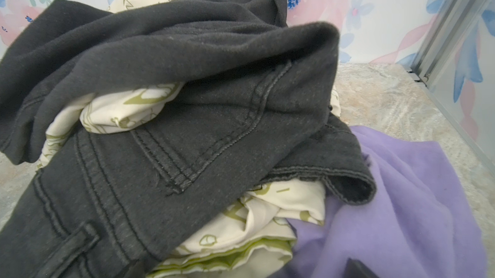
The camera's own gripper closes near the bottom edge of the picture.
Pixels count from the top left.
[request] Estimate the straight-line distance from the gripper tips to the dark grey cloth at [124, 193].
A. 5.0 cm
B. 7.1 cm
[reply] B. 7.1 cm
